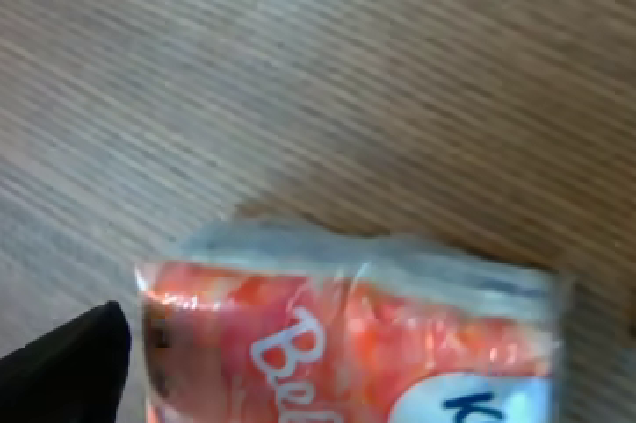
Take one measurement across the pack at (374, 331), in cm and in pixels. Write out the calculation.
Actual size: about 6.7 cm
Edge pixels: (143, 331), (559, 331)
Apparent size = 559 - 143 = 416 px
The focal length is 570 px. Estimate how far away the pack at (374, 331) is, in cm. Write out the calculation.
Distance from the camera = focal length * actual size / apparent size = 570 * 6.7 / 416 = 9.2 cm
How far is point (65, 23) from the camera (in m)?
0.131
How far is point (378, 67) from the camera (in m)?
0.111
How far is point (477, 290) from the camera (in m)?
0.086
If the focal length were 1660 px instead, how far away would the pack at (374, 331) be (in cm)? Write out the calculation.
Distance from the camera = focal length * actual size / apparent size = 1660 * 6.7 / 416 = 26.7 cm
